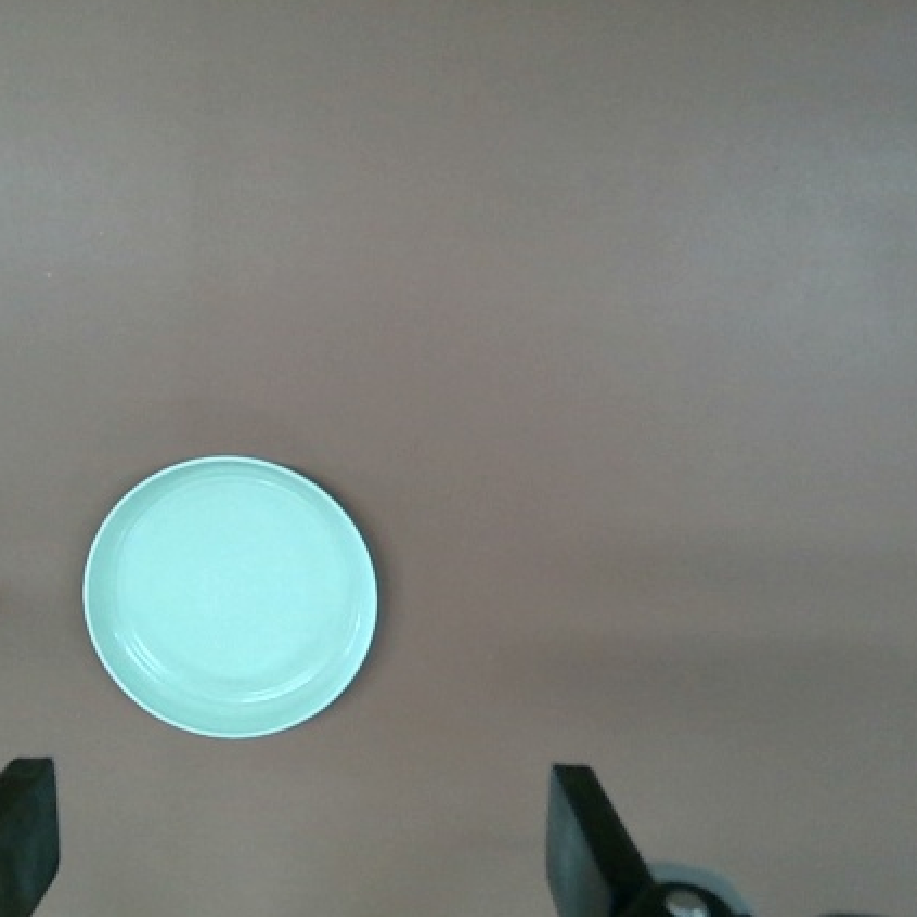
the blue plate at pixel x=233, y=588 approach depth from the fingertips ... 42 cm
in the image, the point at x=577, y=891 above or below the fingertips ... below
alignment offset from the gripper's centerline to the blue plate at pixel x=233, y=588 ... 8 cm to the left, 7 cm down
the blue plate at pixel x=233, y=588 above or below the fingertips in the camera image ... above
